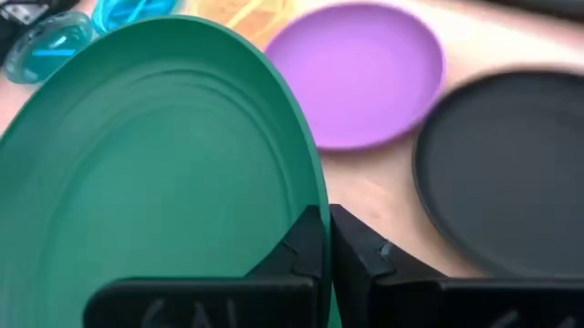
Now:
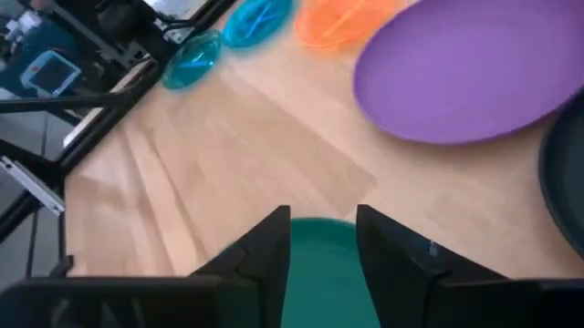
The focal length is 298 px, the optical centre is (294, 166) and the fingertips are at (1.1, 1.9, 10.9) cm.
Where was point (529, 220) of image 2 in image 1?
[408, 213]
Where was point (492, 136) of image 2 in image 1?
[379, 140]
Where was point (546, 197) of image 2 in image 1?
[419, 194]
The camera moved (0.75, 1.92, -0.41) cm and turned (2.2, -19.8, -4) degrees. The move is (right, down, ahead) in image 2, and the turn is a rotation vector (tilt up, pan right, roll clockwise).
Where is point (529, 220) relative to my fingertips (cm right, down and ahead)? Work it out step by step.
In image 1: (408, 213)
Lens distortion: small
Without the rotation = (408, 213) rotated by (-2.2, 19.8, 4) degrees = (547, 251)
Parallax in y = 251 - 220 = 31 px
Pixels from centre = 251 - 166 = 85 px
Depth = (focal length * move down - pixels from centre * move ahead) / parallax = (298 * 1.92 - 85 * (-0.41)) / 31 = (572.16 - (-34.85)) / 31 = 607.01 / 31 = 19.6 cm
Right of the camera: about 15.7 cm
Down from the camera: about 3.6 cm
From the fingertips = (right, down, depth) - fingertips = (15.7, 3.6, 19.6) - (1.1, 1.9, 10.9) = (14.6, 1.7, 8.7) cm
Between the fingers? no
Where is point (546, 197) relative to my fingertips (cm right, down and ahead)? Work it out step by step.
In image 1: (419, 194)
Lens distortion: small
Without the rotation = (419, 194) rotated by (-2.2, 19.8, 4) degrees = (565, 229)
Parallax in y = 229 - 197 = 32 px
Pixels from centre = 229 - 166 = 63 px
Depth = (focal length * move down - pixels from centre * move ahead) / parallax = (298 * 1.92 - 63 * (-0.41)) / 32 = (572.16 - (-25.83)) / 32 = 597.99 / 32 = 18.7 cm
Right of the camera: about 16.1 cm
Down from the camera: about 2.0 cm
From the fingertips = (right, down, depth) - fingertips = (16.1, 2.0, 18.7) - (1.1, 1.9, 10.9) = (15.0, 0.1, 7.8) cm
Between the fingers? no
